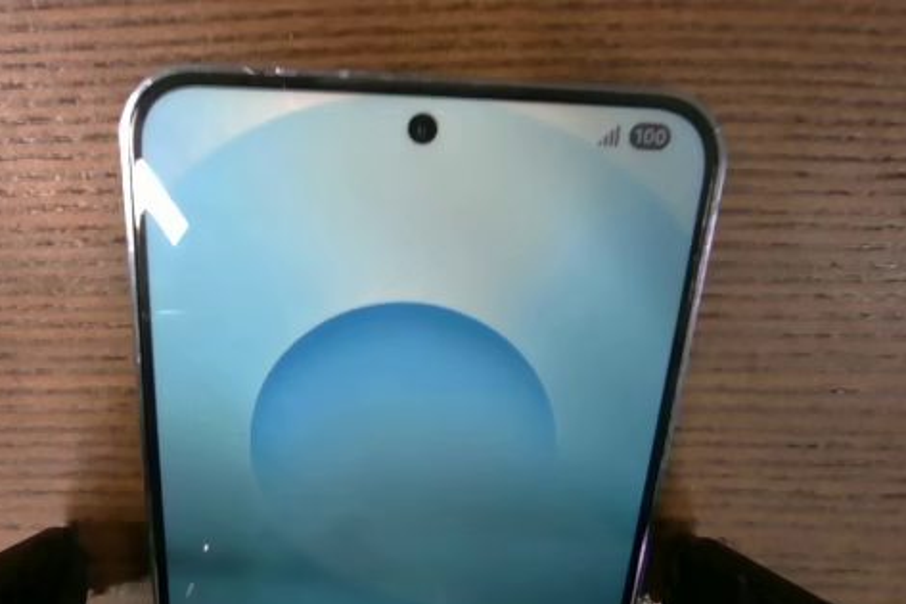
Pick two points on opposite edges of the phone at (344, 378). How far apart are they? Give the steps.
Actual size ≈ 7.1 cm
Edges: (140, 378), (679, 378)
Size in pixels = 679 - 140 = 539 px
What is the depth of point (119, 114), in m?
0.080
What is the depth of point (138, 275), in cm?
7.8
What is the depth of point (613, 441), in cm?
8.3
